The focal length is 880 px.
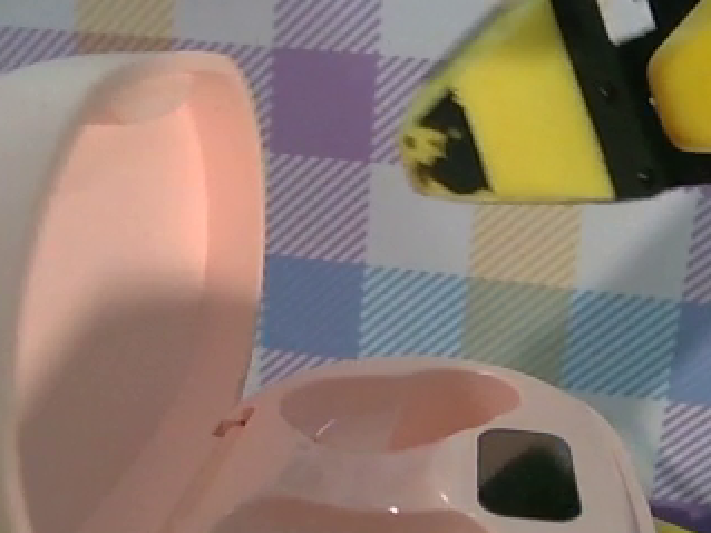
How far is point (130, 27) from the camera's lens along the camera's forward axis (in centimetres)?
74.2

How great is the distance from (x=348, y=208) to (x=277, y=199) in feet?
0.20

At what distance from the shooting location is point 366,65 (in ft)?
2.33

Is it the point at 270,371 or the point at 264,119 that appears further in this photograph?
the point at 270,371

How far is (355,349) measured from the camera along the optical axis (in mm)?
770

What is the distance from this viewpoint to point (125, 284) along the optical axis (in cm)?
7.5

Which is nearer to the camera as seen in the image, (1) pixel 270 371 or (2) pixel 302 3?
(2) pixel 302 3

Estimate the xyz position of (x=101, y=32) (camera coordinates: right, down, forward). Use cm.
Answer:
(-21.5, -19.9, 74.8)

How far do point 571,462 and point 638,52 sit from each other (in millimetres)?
177

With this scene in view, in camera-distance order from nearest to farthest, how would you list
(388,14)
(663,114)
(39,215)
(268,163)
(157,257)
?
(39,215)
(157,257)
(663,114)
(388,14)
(268,163)

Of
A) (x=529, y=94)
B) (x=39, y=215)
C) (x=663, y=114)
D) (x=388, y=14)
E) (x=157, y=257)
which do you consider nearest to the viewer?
(x=39, y=215)

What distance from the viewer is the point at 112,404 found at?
74 millimetres

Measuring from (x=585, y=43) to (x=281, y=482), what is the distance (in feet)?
0.58

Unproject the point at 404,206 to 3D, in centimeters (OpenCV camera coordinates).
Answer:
(4.1, -5.1, 73.0)

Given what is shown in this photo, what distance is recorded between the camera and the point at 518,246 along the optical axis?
71.8 cm

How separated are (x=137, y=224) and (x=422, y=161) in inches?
5.09

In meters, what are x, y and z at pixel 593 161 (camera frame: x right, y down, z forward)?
(0.061, -0.027, 0.221)

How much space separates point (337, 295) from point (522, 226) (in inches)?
6.69

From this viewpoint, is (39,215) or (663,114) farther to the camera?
(663,114)

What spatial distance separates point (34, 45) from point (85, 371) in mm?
765

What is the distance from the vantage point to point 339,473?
0.243 feet

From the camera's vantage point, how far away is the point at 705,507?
0.73 meters

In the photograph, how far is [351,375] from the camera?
0.307ft
